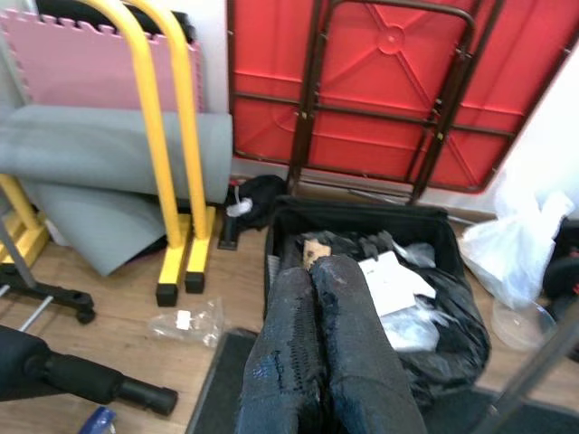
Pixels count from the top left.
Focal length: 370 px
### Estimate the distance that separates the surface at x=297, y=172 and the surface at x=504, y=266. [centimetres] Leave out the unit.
70.8

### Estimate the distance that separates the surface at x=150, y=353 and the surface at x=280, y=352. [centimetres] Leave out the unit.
97.0

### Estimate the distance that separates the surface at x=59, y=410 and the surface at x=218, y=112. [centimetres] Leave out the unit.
88.8

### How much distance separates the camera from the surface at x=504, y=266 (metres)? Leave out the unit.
1.136

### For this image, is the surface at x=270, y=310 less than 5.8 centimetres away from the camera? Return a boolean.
false

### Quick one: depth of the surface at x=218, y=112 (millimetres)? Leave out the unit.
1165

